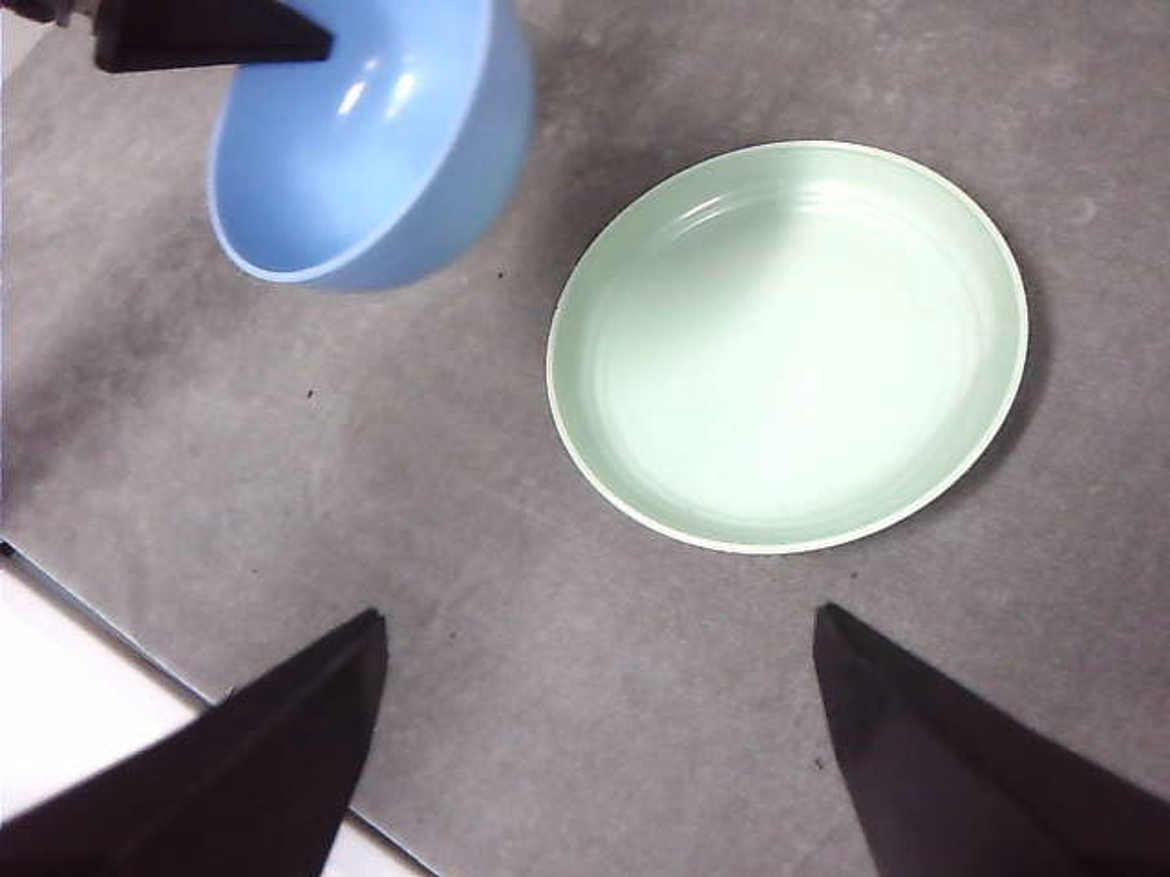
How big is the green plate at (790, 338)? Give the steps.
Real size ≈ 19.8 cm
Opposite edges: (549, 348), (1024, 348)
Apparent size = 1024 - 549 = 475 px
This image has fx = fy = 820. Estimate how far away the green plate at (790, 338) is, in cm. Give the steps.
Depth = focal length · real size / apparent size = 820 · 19.8 / 475 = 34.2 cm
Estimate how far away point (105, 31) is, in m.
0.282
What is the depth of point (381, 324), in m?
0.452
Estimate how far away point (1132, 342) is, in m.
0.331
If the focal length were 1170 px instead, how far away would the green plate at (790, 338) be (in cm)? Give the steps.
Depth = focal length · real size / apparent size = 1170 · 19.8 / 475 = 48.8 cm
